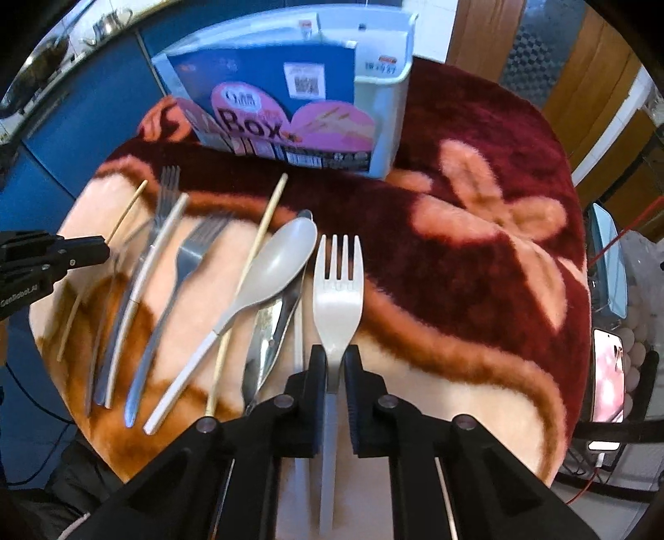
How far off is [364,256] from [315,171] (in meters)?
0.08

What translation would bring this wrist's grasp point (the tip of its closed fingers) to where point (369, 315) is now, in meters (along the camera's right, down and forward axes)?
(0.019, -0.022, 0.006)

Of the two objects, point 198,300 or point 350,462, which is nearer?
point 350,462

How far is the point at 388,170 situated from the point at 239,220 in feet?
0.38

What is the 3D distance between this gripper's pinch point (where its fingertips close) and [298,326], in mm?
26

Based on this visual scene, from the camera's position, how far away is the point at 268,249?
14.1 centimetres

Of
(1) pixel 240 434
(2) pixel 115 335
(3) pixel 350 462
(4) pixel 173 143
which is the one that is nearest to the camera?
(1) pixel 240 434

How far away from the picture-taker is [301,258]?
13.4 centimetres

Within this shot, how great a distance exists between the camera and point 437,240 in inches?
5.84

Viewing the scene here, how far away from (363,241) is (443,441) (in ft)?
0.38

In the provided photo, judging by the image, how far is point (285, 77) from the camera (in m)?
0.09

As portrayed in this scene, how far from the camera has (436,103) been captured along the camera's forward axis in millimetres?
205

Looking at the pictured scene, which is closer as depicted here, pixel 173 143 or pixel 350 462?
pixel 350 462

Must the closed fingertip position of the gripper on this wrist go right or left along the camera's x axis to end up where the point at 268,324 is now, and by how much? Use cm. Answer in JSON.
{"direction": "left", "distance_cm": 3.5}

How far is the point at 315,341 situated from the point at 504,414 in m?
0.12

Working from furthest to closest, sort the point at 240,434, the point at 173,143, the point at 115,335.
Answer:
the point at 173,143 → the point at 115,335 → the point at 240,434

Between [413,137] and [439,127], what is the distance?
3.5 cm

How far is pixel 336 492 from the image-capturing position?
0.341 ft

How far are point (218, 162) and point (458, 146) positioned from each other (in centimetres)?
20.9

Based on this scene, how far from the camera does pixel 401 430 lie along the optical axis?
61 millimetres

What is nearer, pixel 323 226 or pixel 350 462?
pixel 350 462

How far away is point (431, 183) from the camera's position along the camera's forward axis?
18.6cm

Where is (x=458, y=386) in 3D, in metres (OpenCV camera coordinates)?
(0.069, 0.054, 0.121)

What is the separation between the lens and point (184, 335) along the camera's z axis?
0.446ft

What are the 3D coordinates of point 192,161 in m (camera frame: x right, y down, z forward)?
(-0.127, -0.115, 0.185)

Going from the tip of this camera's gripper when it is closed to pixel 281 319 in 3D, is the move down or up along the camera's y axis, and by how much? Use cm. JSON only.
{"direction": "up", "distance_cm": 2.0}

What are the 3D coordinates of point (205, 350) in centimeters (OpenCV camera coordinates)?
(-7.0, 3.4, 12.4)
